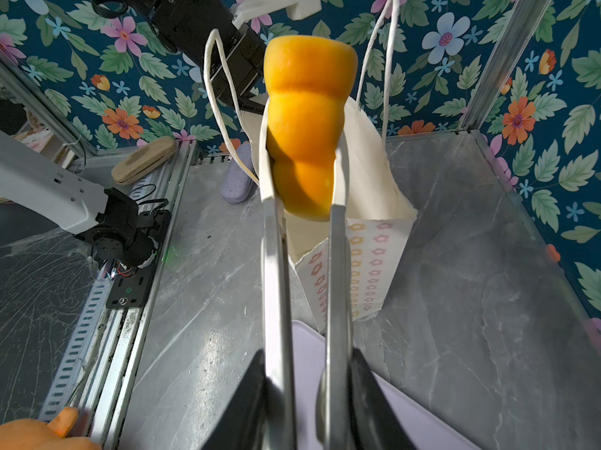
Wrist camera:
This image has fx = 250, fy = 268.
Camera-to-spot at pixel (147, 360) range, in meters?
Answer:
0.427 m.
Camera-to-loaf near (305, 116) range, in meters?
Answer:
0.123 m.
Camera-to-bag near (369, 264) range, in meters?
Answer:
0.265 m.
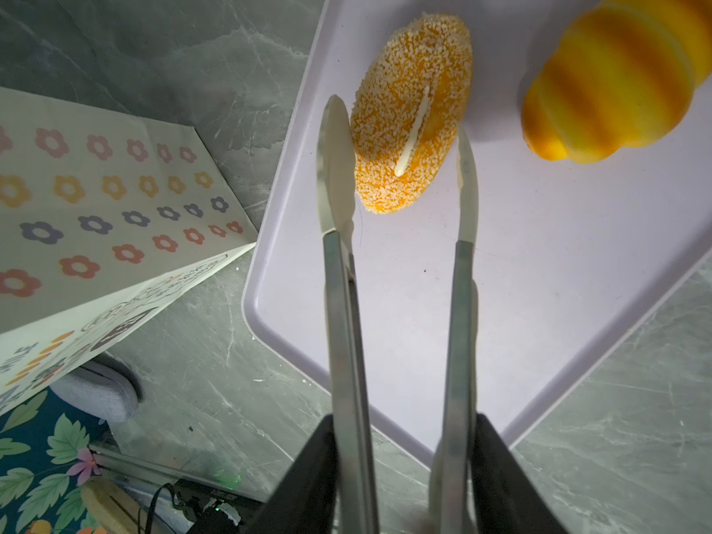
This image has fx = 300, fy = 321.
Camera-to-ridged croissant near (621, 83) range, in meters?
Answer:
0.112 m.
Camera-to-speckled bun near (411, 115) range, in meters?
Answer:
0.142 m.
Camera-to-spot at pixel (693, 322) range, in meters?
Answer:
0.159 m.
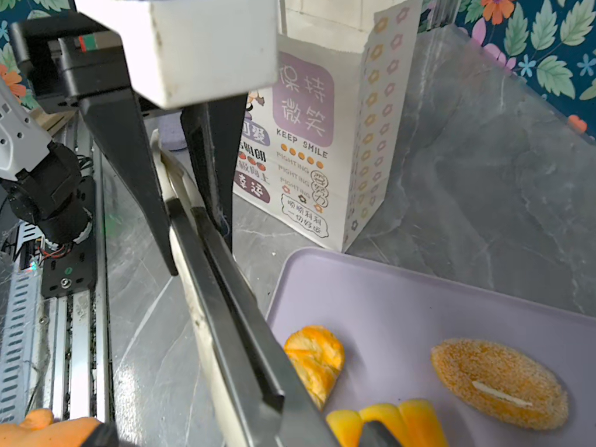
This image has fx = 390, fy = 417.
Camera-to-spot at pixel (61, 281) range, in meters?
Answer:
0.480 m.
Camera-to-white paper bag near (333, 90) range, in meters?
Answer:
0.343 m.
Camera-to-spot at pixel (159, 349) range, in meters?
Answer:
0.443 m.
